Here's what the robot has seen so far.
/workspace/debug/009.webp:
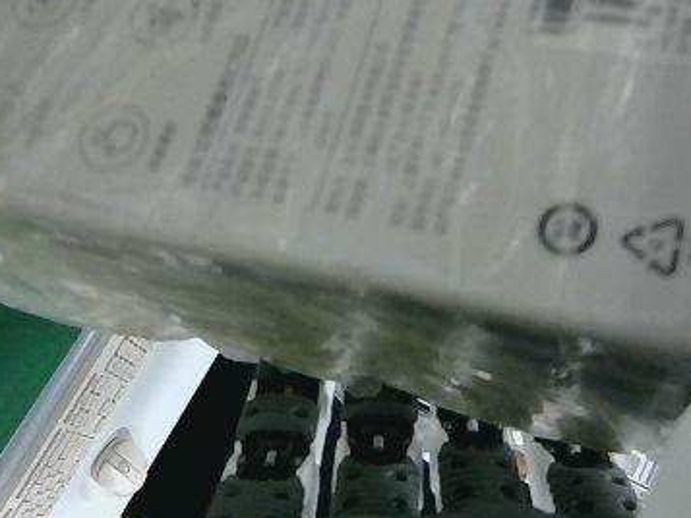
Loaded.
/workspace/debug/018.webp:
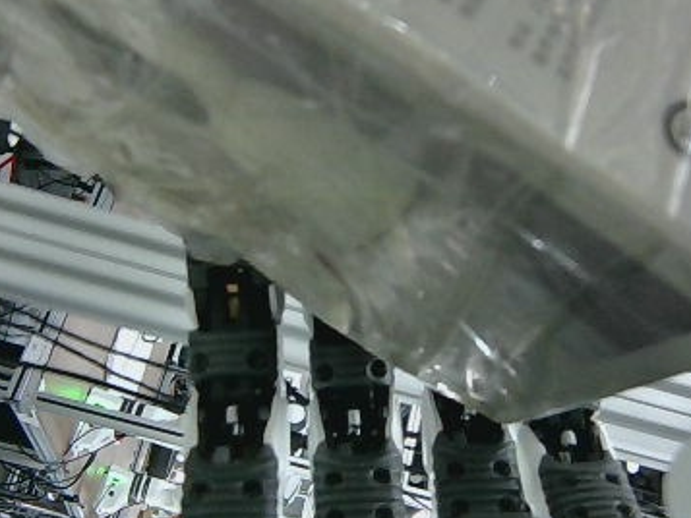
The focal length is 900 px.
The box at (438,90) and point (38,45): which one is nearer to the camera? the box at (438,90)
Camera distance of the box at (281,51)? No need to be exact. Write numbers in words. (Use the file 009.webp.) eleven centimetres
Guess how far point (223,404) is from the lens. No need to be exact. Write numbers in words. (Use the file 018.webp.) eighteen centimetres
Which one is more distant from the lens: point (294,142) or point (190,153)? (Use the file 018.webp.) point (190,153)
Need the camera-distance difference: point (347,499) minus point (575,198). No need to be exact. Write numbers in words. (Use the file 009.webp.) eight centimetres
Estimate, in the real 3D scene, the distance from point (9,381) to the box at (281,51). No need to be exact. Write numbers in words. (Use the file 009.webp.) twenty-two centimetres
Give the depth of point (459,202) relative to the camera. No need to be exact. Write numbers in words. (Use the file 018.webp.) eleven centimetres
